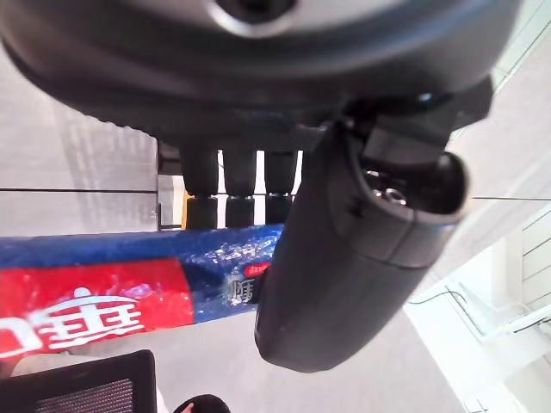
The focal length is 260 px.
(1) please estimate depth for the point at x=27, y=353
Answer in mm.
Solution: Approx. 71 mm
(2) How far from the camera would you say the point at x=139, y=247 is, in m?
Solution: Approx. 0.09 m
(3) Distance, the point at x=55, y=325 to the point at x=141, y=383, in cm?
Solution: Approx. 43 cm
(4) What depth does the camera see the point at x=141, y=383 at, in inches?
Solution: Approx. 16 in
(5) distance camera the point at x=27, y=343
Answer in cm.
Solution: Approx. 7 cm
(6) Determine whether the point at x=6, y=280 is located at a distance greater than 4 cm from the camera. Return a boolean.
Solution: True
